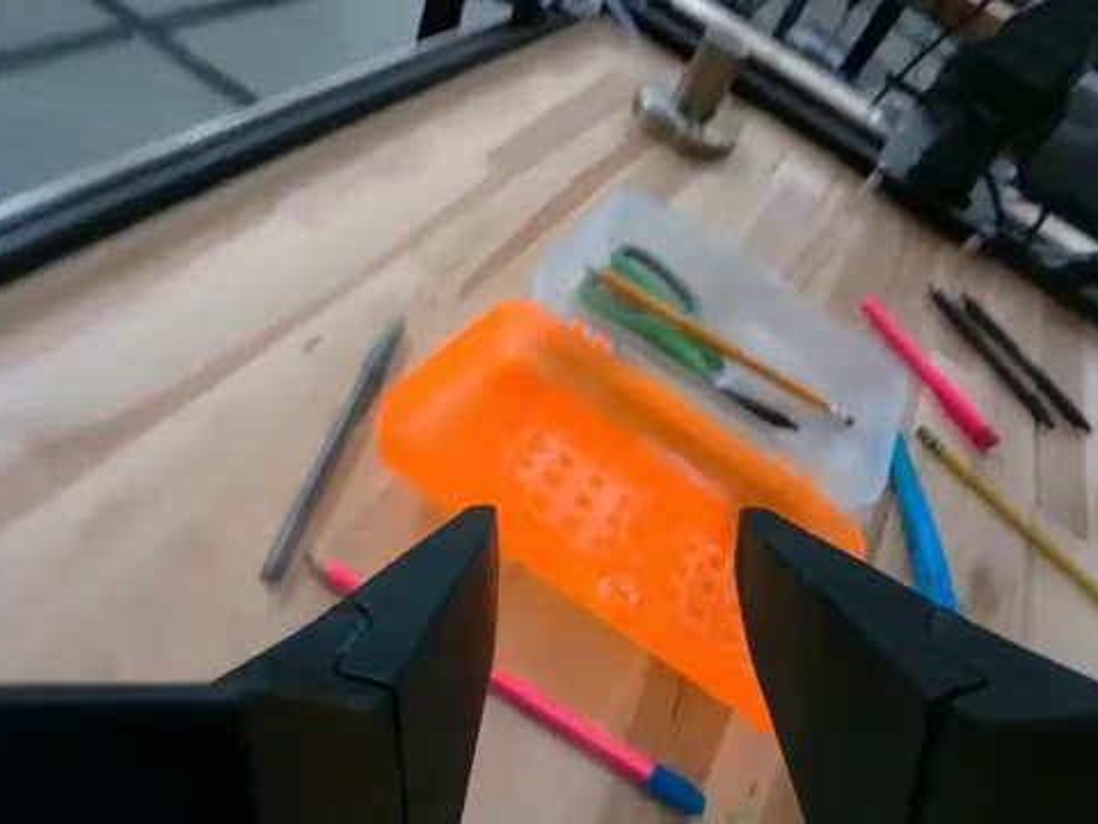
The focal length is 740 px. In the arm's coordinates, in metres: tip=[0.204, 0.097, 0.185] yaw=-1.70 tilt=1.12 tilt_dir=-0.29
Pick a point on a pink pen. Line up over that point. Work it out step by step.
Pink pen: pixel (582, 731)
Going straight down, the gripper lands: below the image
Offset right in the image: about 0.060 m
Offset up in the image: about 0.045 m
Image right, in the arm's axes = (cos(yaw), sin(yaw)) = (cos(-1.70), sin(-1.70)) = (-0.129, -0.992)
Image up, in the arm's axes = (-sin(yaw), cos(yaw)) = (0.992, -0.129)
Move = offset right * image right + offset up * image up = 0.060 * (-0.129, -0.992) + 0.045 * (0.992, -0.129) = (0.037, -0.065) m
New position = tip + move = (0.204, 0.097) + (0.037, -0.065) = (0.241, 0.032) m
Distance to move = sqrt(0.037^2 + (-0.065)^2) = 0.075 m
Lined up to begin with (within 0.02 m)? 0.075 >= 0.02, so no
